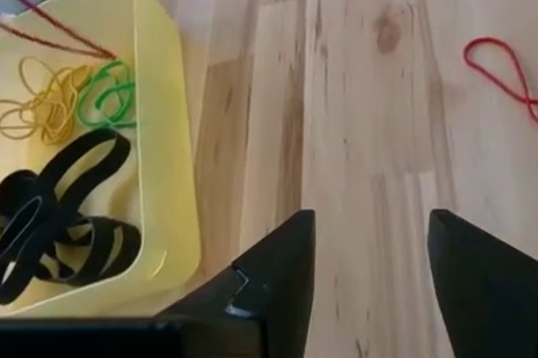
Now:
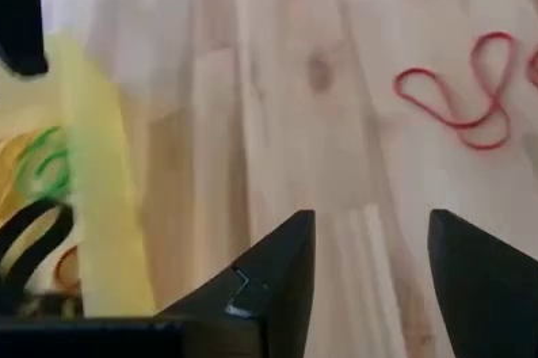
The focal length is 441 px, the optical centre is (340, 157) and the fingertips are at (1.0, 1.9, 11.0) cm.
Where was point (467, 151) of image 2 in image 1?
[535, 128]
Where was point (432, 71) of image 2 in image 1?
[506, 42]
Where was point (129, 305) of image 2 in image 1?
[178, 245]
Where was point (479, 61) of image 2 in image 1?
out of view
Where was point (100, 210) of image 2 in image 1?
[158, 144]
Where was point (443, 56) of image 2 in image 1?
[519, 28]
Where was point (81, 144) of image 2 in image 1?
[140, 81]
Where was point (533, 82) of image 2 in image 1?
out of view
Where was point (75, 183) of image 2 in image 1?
[131, 117]
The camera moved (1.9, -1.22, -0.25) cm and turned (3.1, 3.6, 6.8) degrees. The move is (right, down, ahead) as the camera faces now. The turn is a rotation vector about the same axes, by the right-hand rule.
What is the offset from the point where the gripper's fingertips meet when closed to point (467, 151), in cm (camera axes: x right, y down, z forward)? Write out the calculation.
Match in image 1: (535, 128)
Lens distortion: small
Corrected for the turn = (535, 128) rotated by (-3.1, -3.6, -6.8) degrees = (499, 132)
Disparity in x = 499 - 467 = 32 px
Pixels from centre = 499 - 340 = 159 px
Depth = (focal length * move right - pixels from centre * move ahead) / disparity = (441 * 1.9 - 159 * (-0.25)) / 32 = (837.9 - (-39.75)) / 32 = 877.65 / 32 = 27.4 cm
Right of the camera = (x - centre x) * depth / focal length = (467 - 340) * 27.4 / 441 = 7.9 cm
Down from the camera = (y - centre y) * depth / focal length = (151 - 157) * 27.4 / 441 = -0.4 cm
From the fingertips = (right, down, depth) - fingertips = (7.9, -0.4, 27.4) - (1.0, 1.9, 11.0) = (6.9, -2.3, 16.4) cm
Is that point where the fingertips would close? no
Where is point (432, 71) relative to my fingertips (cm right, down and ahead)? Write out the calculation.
Match in image 1: (506, 42)
Lens distortion: small
Corrected for the turn = (506, 42) rotated by (-3.1, -3.6, -6.8) degrees = (460, 53)
Disparity in x = 460 - 432 = 28 px
Pixels from centre = 460 - 340 = 120 px
Depth = (focal length * move right - pixels from centre * move ahead) / disparity = (441 * 1.9 - 120 * (-0.25)) / 28 = (837.9 - (-30)) / 28 = 867.9 / 28 = 31.0 cm
Right of the camera = (x - centre x) * depth / focal length = (432 - 340) * 31.0 / 441 = 6.5 cm
Down from the camera = (y - centre y) * depth / focal length = (71 - 157) * 31.0 / 441 = -6.0 cm
From the fingertips = (right, down, depth) - fingertips = (6.5, -6.0, 31.0) - (1.0, 1.9, 11.0) = (5.5, -7.9, 20.0) cm
Is that point where the fingertips would close? no
